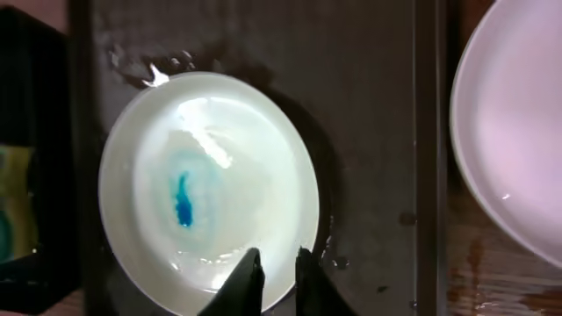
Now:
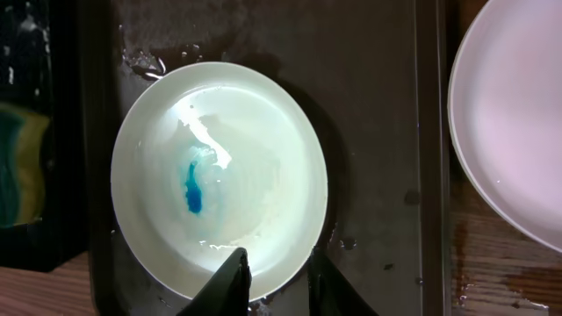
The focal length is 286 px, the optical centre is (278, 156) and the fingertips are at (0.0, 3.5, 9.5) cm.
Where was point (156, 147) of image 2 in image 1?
[146, 158]
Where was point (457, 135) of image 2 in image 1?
[459, 147]
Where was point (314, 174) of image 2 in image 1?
[305, 189]
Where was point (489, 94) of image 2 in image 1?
[494, 104]
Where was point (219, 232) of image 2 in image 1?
[210, 246]
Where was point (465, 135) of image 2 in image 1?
[470, 146]
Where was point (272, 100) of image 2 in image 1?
[263, 112]
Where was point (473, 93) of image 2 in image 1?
[478, 102]
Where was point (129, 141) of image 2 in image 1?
[117, 154]
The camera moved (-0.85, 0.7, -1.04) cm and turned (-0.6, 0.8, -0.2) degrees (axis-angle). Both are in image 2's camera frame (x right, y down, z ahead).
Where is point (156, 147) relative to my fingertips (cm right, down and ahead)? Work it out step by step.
In image 1: (146, 158)
Lens distortion: small
With the camera's turn undone = (146, 158) rotated by (0.6, -0.8, 0.2) degrees = (141, 155)
Shift in x = 141 − 156 = -15 px
Pixels from centre = 141 − 278 = -137 px
Depth = (focal length × move right − pixels from centre × move ahead) ÷ shift = (286 × (-0.85) − (-137) × (-1.04)) ÷ (-15) = (-243.1 − 142.48) ÷ (-15) = -385.58 ÷ (-15) = 25.7 cm
Right of the camera = (x − centre x) × depth ÷ focal length = (156 − 278) × 25.7 ÷ 286 = -11.0 cm
Down from the camera = (y − centre y) × depth ÷ focal length = (147 − 156) × 25.7 ÷ 286 = -0.8 cm
Offset = (right, down, depth) − fingertips = (-11.0, -0.8, 25.7) − (0.0, 3.5, 9.5) = (-11.0, -4.3, 16.2) cm
Would closing now pinch that exact spot? no
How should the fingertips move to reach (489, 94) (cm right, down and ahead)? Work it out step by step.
In image 1: (494, 104)
Lens distortion: small
With the camera's turn undone = (494, 104) rotated by (0.6, -0.8, 0.2) degrees = (488, 102)
Shift in y = 102 − 94 = 8 px, too small to triangulate
Depth ≈ 17.4 cm
Right of the camera ≈ 13.0 cm
Down from the camera ≈ -3.9 cm
Offset = (right, down, depth) − fingertips = (13.0, -3.9, 17.4) − (0.0, 3.5, 9.5) = (13.0, -7.4, 7.9) cm
Would closing now pinch that exact spot? no
